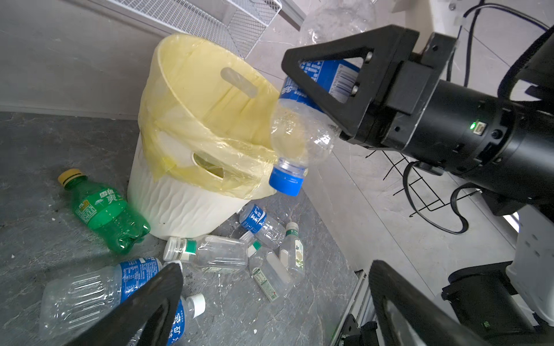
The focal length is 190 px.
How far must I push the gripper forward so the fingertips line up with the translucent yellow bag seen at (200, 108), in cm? Approx. 38.7 cm
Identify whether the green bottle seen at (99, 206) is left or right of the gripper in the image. Left
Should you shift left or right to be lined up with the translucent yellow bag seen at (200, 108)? Left
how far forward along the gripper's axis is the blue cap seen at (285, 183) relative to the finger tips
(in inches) Approx. 3.0 in
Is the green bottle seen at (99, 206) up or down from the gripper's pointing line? Down
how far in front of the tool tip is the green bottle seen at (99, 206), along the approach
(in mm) Approx. 192 mm
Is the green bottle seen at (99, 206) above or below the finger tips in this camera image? Above
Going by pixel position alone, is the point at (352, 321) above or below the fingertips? Below
